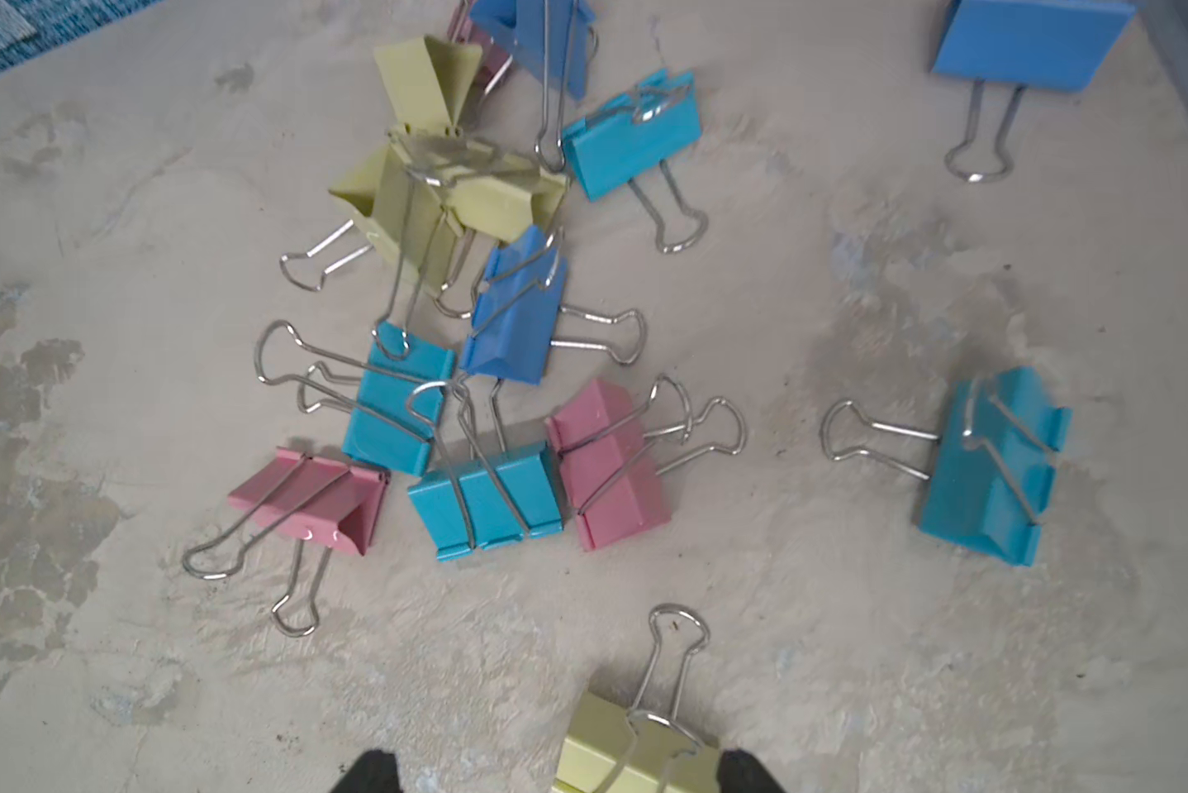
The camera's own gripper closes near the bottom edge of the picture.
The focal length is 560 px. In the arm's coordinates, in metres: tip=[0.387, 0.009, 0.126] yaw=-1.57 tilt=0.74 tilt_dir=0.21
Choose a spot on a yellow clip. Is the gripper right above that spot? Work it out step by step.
Yellow clip: pixel (634, 767)
Spot straight below the gripper: (615, 707)
Offset right in the image: about 0.007 m
Offset up in the image: about -0.014 m
Image right, in the arm's axes = (cos(yaw), sin(yaw)) = (cos(-1.57), sin(-1.57)) = (0.001, -1.000)
Image up, in the arm's axes = (-sin(yaw), cos(yaw)) = (1.000, 0.001)
Move = offset right * image right + offset up * image up = 0.007 * (0.001, -1.000) + (-0.014) * (1.000, 0.001) = (-0.014, -0.007) m
Goal = tip + move = (0.387, 0.009) + (-0.014, -0.007) = (0.373, 0.002) m
Length of the move = sqrt((-0.014)^2 + (-0.007)^2) = 0.016 m
Lined up (within 0.02 m)? 0.016 < 0.02, so yes
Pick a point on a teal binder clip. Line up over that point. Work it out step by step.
Teal binder clip: pixel (1004, 437)
Spot straight below the gripper: (615, 707)
Offset right in the image: about 0.123 m
Offset up in the image: about 0.080 m
Image right, in the arm's axes = (cos(yaw), sin(yaw)) = (cos(-1.57), sin(-1.57)) = (0.001, -1.000)
Image up, in the arm's axes = (-sin(yaw), cos(yaw)) = (1.000, 0.001)
Move = offset right * image right + offset up * image up = 0.123 * (0.001, -1.000) + 0.080 * (1.000, 0.001) = (0.080, -0.123) m
Goal = tip + move = (0.387, 0.009) + (0.080, -0.123) = (0.467, -0.114) m
Length of the move = sqrt(0.080^2 + (-0.123)^2) = 0.147 m
Lined up to begin with (within 0.02 m)? 0.147 >= 0.02, so no
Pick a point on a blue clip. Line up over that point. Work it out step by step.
Blue clip: pixel (508, 12)
Spot straight below the gripper: (615, 707)
Offset right in the image: about -0.033 m
Offset up in the image: about 0.239 m
Image right, in the arm's axes = (cos(yaw), sin(yaw)) = (cos(-1.57), sin(-1.57)) = (0.001, -1.000)
Image up, in the arm's axes = (-sin(yaw), cos(yaw)) = (1.000, 0.001)
Move = offset right * image right + offset up * image up = -0.033 * (0.001, -1.000) + 0.239 * (1.000, 0.001) = (0.239, 0.033) m
Goal = tip + move = (0.387, 0.009) + (0.239, 0.033) = (0.626, 0.042) m
Length of the move = sqrt(0.239^2 + 0.033^2) = 0.241 m
Lined up to begin with (within 0.02 m)? 0.241 >= 0.02, so no
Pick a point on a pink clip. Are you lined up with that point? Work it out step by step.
Pink clip: pixel (337, 523)
Spot straight below the gripper: (615, 707)
Offset right in the image: about -0.101 m
Offset up in the image: about 0.059 m
Image right, in the arm's axes = (cos(yaw), sin(yaw)) = (cos(-1.57), sin(-1.57)) = (0.001, -1.000)
Image up, in the arm's axes = (-sin(yaw), cos(yaw)) = (1.000, 0.001)
Move = offset right * image right + offset up * image up = -0.101 * (0.001, -1.000) + 0.059 * (1.000, 0.001) = (0.059, 0.101) m
Goal = tip + move = (0.387, 0.009) + (0.059, 0.101) = (0.446, 0.110) m
Length of the move = sqrt(0.059^2 + 0.101^2) = 0.117 m
Lined up (within 0.02 m)? 0.117 >= 0.02, so no
